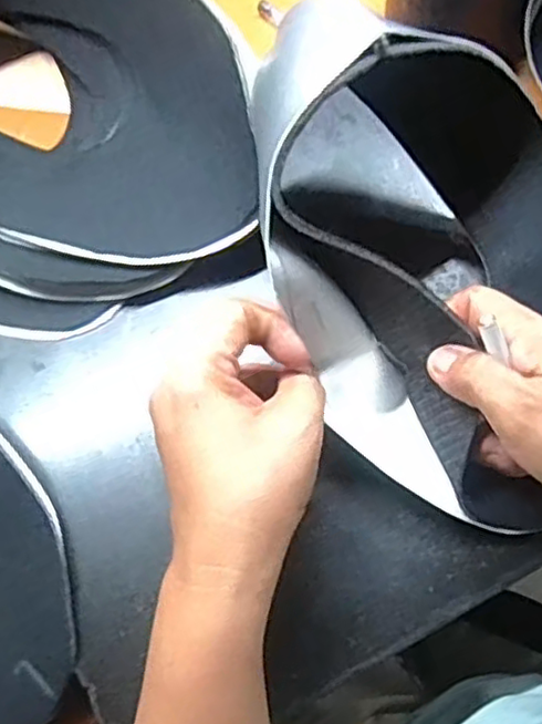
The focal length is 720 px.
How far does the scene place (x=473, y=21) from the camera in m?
0.42

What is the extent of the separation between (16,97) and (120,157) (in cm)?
11.3

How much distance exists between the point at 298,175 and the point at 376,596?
23.8cm

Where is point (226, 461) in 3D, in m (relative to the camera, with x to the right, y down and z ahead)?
(-0.017, 0.041, 0.285)

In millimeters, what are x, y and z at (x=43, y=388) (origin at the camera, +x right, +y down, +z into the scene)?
(-120, 16, 391)

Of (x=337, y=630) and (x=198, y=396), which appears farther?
(x=337, y=630)

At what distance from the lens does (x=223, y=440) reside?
0.29 metres

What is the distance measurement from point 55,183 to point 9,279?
0.06 meters

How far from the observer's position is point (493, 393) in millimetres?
301

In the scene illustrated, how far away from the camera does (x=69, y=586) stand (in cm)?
34.8

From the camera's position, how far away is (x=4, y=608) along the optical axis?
0.35 metres

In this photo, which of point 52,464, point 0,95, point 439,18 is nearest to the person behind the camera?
point 52,464

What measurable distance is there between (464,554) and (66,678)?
20.3 centimetres

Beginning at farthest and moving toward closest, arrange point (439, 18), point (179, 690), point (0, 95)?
point (0, 95), point (439, 18), point (179, 690)

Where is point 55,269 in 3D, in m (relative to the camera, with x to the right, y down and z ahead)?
(-0.111, -0.045, 0.393)

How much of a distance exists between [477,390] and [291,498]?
0.09 m

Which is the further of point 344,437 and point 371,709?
point 371,709

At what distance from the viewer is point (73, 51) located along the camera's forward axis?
1.482ft

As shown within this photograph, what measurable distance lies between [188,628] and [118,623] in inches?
3.48

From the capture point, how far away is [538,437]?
291 millimetres

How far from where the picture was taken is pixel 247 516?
0.28m

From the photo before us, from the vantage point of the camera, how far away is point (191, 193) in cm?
39.5
